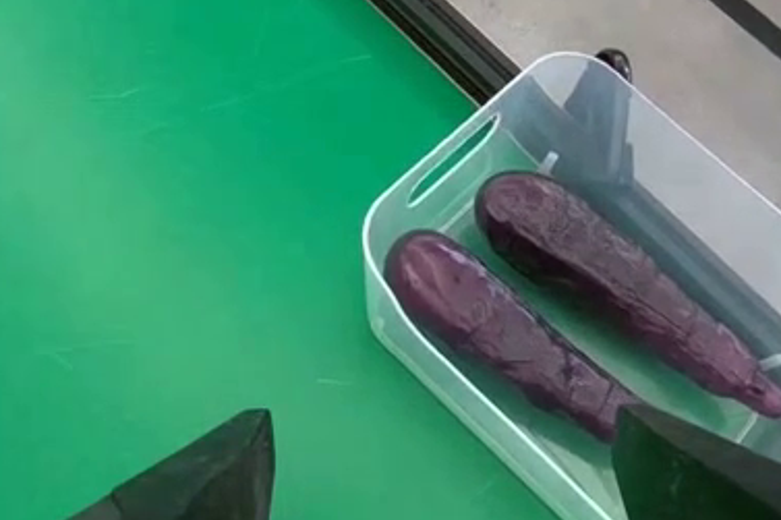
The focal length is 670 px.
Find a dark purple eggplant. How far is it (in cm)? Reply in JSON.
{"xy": [543, 226], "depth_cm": 29.9}
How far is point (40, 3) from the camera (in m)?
0.356
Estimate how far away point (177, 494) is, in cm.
7.4
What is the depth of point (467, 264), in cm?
28.6
